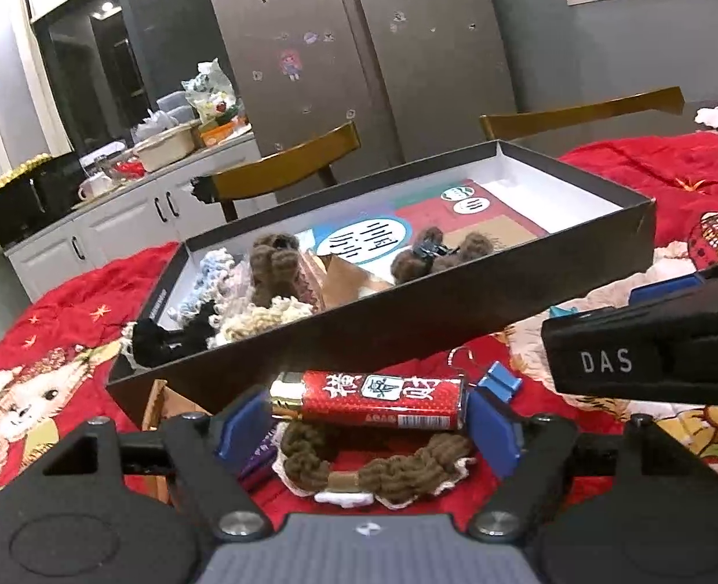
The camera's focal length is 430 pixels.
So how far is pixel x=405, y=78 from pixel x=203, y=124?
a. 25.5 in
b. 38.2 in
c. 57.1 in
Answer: b.
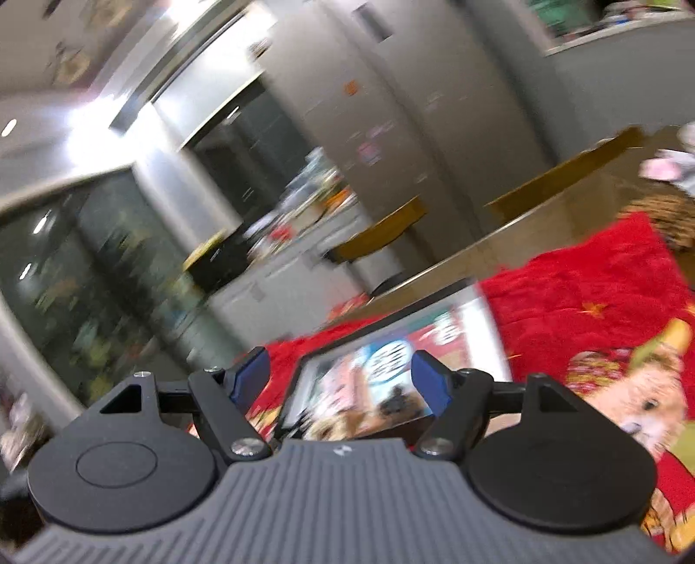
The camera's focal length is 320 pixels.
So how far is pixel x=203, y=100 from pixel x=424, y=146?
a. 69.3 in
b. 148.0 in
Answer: a.
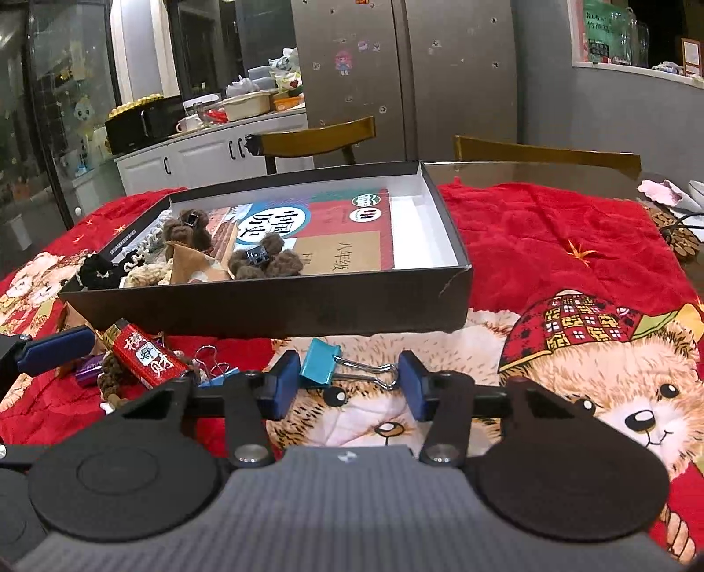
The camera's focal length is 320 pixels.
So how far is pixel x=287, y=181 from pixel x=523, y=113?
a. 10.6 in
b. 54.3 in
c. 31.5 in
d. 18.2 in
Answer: b.
